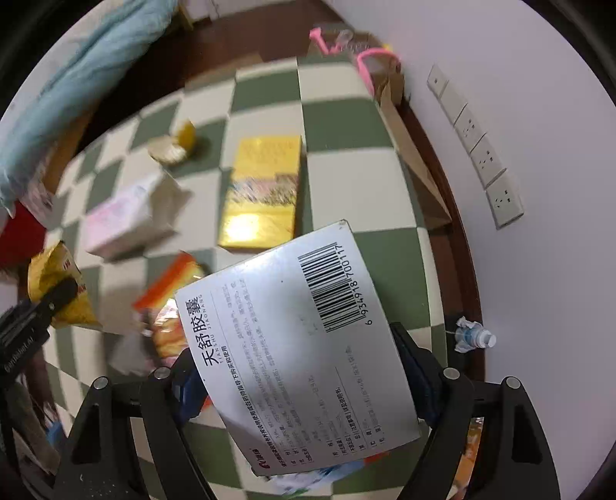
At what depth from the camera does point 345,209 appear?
7.10 inches

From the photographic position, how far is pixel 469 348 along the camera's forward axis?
0.46 meters

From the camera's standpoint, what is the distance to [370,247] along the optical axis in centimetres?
17.2

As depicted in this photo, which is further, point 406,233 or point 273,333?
point 406,233

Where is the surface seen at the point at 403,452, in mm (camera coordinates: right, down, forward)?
(77, 153, 132)

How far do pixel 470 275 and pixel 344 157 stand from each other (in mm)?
514

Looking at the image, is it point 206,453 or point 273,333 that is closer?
point 273,333

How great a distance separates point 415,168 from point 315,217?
362 millimetres

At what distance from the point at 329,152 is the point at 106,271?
0.27 m

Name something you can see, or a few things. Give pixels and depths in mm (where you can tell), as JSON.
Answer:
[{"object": "yellow bag", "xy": [55, 278]}, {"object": "barcode", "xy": [332, 286], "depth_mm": 73}, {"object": "crushed bottle", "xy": [472, 337], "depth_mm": 435}]

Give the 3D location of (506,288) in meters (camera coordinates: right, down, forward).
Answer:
(0.422, 0.058, 0.369)

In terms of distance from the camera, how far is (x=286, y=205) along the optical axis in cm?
17.3

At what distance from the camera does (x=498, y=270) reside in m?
0.39

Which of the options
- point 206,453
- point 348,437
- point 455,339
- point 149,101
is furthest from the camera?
point 149,101

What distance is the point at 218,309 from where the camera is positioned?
0.07 meters

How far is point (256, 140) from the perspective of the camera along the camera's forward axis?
189mm

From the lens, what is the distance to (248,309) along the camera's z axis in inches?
2.89

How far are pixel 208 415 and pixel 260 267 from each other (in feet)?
0.54
